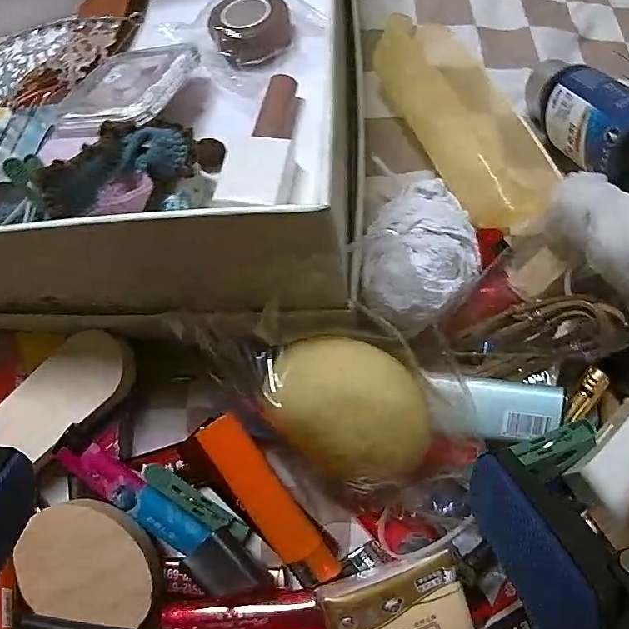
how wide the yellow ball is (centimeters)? Around 5.0 centimetres.
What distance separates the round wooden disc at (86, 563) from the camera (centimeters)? Around 17.6 centimetres.
